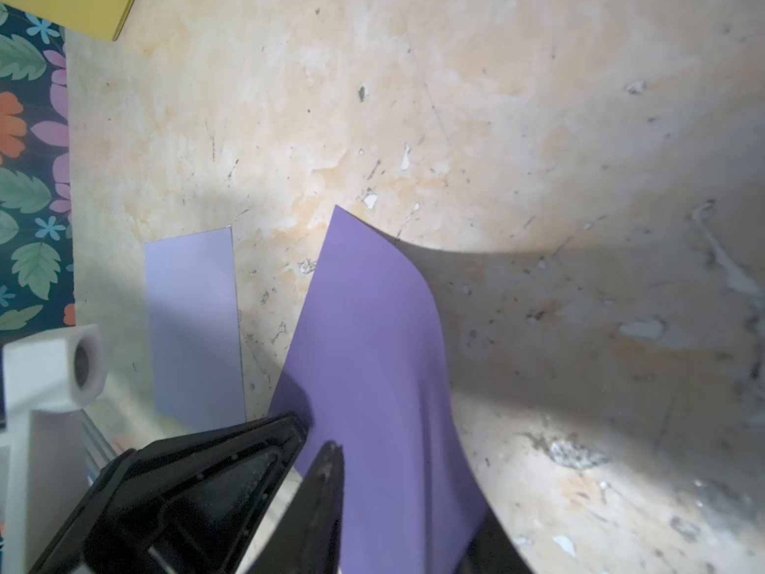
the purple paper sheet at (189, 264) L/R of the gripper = Left
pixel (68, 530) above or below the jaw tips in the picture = Below
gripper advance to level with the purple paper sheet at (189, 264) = 17.1 cm
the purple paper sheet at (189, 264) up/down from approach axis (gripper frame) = Down: 2.4 cm
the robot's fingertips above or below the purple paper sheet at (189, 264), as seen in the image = Below
